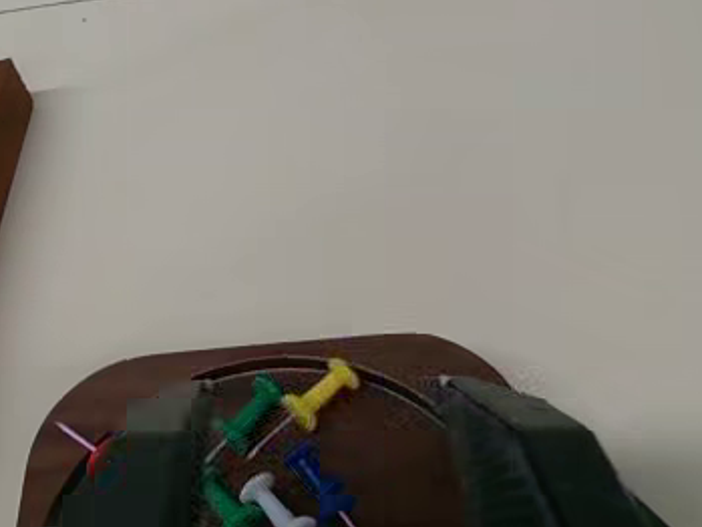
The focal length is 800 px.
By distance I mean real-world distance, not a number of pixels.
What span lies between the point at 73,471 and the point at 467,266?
0.312ft

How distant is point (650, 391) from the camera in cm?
15.7

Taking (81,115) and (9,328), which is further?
(81,115)

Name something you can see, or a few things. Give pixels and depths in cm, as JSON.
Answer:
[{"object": "pushpins", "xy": [288, 507], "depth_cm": 13.7}]

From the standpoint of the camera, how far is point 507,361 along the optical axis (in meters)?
0.17

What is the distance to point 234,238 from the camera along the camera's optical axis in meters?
0.19

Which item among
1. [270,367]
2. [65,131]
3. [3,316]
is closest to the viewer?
[270,367]

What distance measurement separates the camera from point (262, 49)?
230 millimetres

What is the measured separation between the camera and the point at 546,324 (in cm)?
16.9

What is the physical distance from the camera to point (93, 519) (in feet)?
0.21

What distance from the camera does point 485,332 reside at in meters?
0.17

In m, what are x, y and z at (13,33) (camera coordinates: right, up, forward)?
(-0.108, 0.074, 0.247)

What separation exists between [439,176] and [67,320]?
3.76 inches

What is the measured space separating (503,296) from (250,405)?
0.06 metres

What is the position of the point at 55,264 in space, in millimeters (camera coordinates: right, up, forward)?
(-73, 0, 188)

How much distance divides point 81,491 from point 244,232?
0.13 meters

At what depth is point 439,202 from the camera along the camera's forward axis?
0.19m

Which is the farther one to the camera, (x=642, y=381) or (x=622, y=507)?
(x=642, y=381)
